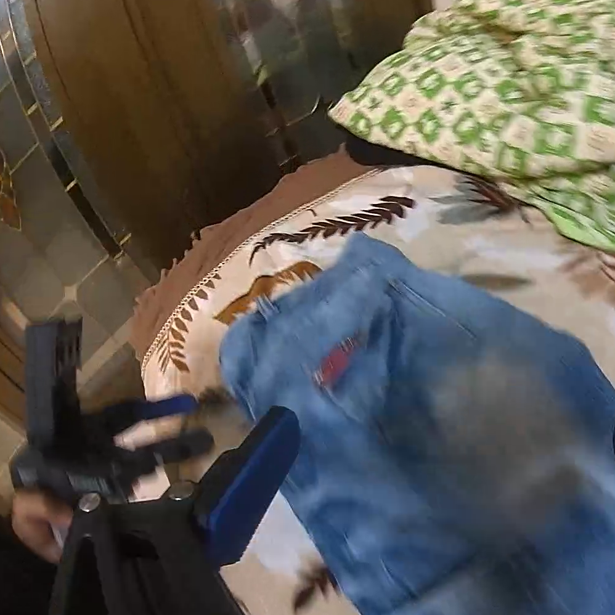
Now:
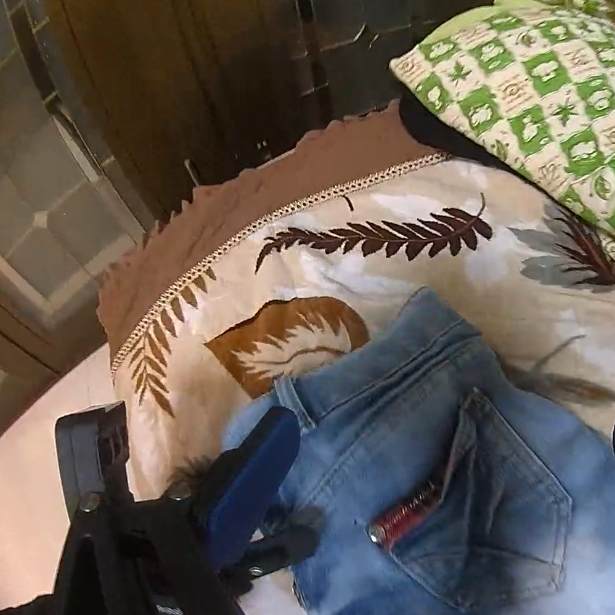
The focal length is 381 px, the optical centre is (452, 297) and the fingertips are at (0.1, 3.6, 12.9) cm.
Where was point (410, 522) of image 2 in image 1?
[342, 367]
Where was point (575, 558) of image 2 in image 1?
[483, 380]
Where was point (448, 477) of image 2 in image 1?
[372, 332]
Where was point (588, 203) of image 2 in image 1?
[478, 160]
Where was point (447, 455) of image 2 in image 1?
[368, 318]
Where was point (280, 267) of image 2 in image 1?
[265, 257]
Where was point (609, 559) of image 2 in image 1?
[518, 376]
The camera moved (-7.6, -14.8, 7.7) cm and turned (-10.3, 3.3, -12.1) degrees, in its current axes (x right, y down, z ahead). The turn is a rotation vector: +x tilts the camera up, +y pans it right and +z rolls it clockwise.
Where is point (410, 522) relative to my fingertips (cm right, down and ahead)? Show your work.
Same point in image 1: (342, 367)
Lens distortion: too large to triangulate
Depth by eye ≈ 18.9 cm
Right of the camera ≈ -2.4 cm
Down from the camera ≈ 12.8 cm
From the fingertips = (right, down, depth) − fingertips = (-2.4, 12.8, 18.9) − (0.1, 3.6, 12.9) = (-2.5, 9.2, 6.0) cm
Would closing now pinch that exact spot? no
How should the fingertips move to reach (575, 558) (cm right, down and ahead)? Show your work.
Same point in image 1: (483, 380)
Lens distortion: too large to triangulate
Depth by eye ≈ 18.1 cm
Right of the camera ≈ 7.4 cm
Down from the camera ≈ 15.7 cm
From the fingertips = (right, down, depth) − fingertips = (7.4, 15.7, 18.1) − (0.1, 3.6, 12.9) = (7.3, 12.1, 5.2) cm
Would closing now pinch that exact spot? no
